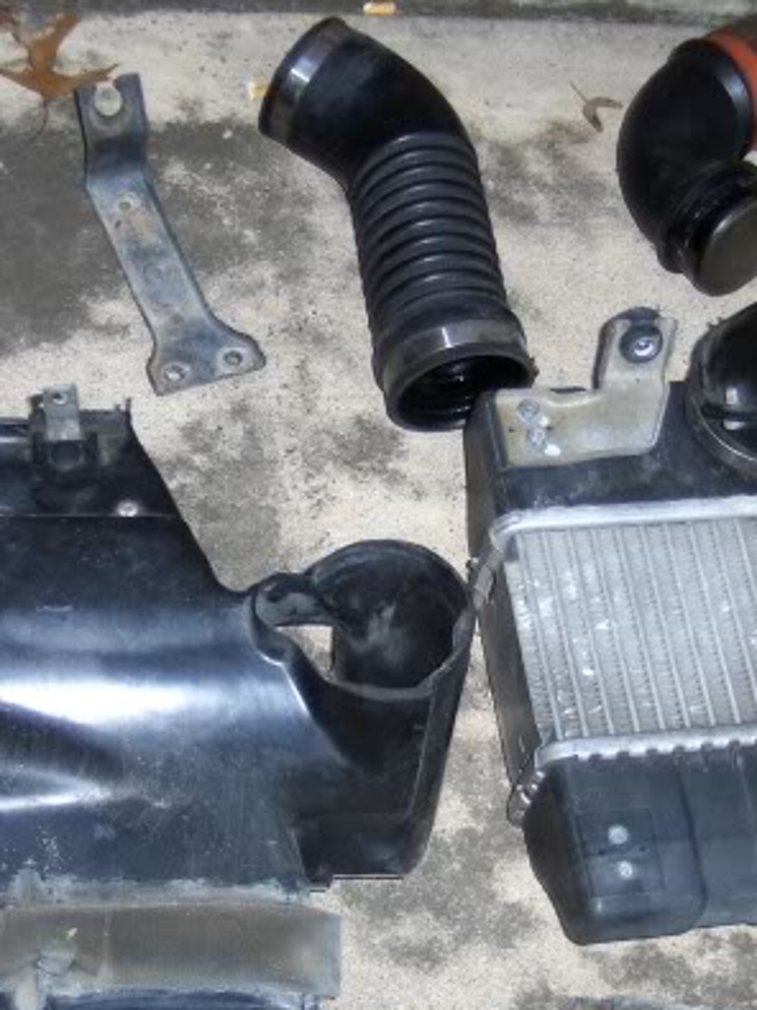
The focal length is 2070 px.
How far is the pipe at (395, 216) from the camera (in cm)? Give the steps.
Edge pixels: (312, 25), (480, 400)
Physical size ≈ 25.5 cm
Apparent size = sqrt((480 - 312)^2 + (400 - 25)^2) = 411 px
Distance from the camera = focal length * physical size / apparent size = 2070 * 25.5 / 411 = 128.4 cm
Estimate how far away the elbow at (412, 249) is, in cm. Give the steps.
Edge pixels: (311, 28), (479, 402)
Physical size ≈ 25.4 cm
Apparent size = sqrt((479 - 311)^2 + (402 - 28)^2) = 410 px
Distance from the camera = focal length * physical size / apparent size = 2070 * 25.4 / 410 = 128.2 cm
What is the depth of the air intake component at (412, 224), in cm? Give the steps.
Edge pixels: (315, 22), (483, 397)
Physical size ≈ 25.5 cm
Apparent size = sqrt((483 - 315)^2 + (397 - 22)^2) = 411 px
Distance from the camera = focal length * physical size / apparent size = 2070 * 25.5 / 411 = 128.4 cm
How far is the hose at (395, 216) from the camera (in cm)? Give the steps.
Edge pixels: (312, 25), (480, 400)
Physical size ≈ 25.5 cm
Apparent size = sqrt((480 - 312)^2 + (400 - 25)^2) = 411 px
Distance from the camera = focal length * physical size / apparent size = 2070 * 25.5 / 411 = 128.4 cm
